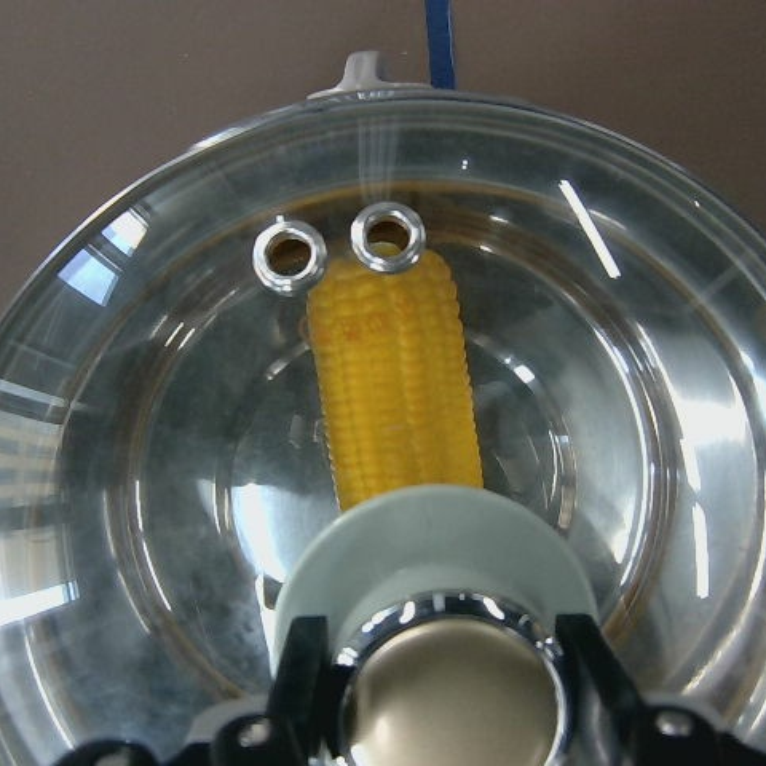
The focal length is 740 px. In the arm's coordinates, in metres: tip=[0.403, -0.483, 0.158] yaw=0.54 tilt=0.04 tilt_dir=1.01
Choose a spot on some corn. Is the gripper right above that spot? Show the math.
Corn: pixel (386, 331)
Going straight down, the gripper lands at: (441, 655)
Error right in the image ≈ -0.009 m
Error up in the image ≈ 0.069 m
Image right, in the arm's axes = (cos(yaw), sin(yaw)) = (cos(0.54), sin(0.54)) = (0.858, 0.514)
Image up, in the arm's axes = (-sin(yaw), cos(yaw)) = (-0.514, 0.858)
Move = error right * image right + error up * image up = -0.009 * (0.858, 0.514) + 0.069 * (-0.514, 0.858) = (-0.043, 0.055) m
Goal = tip + move = (0.403, -0.483) + (-0.043, 0.055) = (0.360, -0.428) m
Length of the move = sqrt((-0.043)^2 + 0.055^2) = 0.070 m
Lined up (within 0.02 m)? 0.070 >= 0.02, so no
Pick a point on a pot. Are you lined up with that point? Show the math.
Pot: pixel (131, 485)
Going straight down, the gripper lands at: (441, 655)
Error right in the image ≈ -0.087 m
Error up in the image ≈ 0.023 m
Image right, in the arm's axes = (cos(yaw), sin(yaw)) = (cos(0.54), sin(0.54)) = (0.858, 0.514)
Image up, in the arm's axes = (-sin(yaw), cos(yaw)) = (-0.514, 0.858)
Move = error right * image right + error up * image up = -0.087 * (0.858, 0.514) + 0.023 * (-0.514, 0.858) = (-0.086, -0.025) m
Goal = tip + move = (0.403, -0.483) + (-0.086, -0.025) = (0.317, -0.508) m
Length of the move = sqrt((-0.086)^2 + (-0.025)^2) = 0.090 m
Lined up (within 0.02 m)? 0.090 >= 0.02, so no
